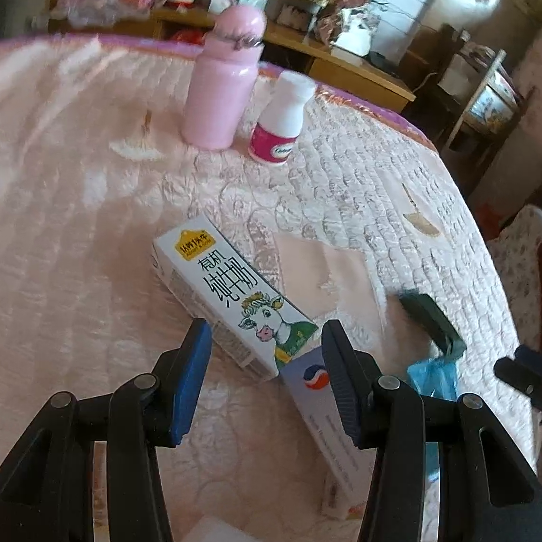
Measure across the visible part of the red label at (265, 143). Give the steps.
Actual size ≈ 4.7 cm
Edge pixels: (250, 138), (290, 152)
Size in the image = √((290 - 250)² + (152 - 138)²) = 42 px
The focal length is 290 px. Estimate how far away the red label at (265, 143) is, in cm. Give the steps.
Distance = focal length × actual size / size in the image = 290 × 4.7 / 42 = 32.5 cm
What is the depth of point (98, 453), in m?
0.13
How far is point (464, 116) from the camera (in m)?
1.04
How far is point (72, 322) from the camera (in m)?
0.17
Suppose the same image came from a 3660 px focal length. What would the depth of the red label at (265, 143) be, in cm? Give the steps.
Distance = focal length × actual size / size in the image = 3660 × 4.7 / 42 = 409.6 cm
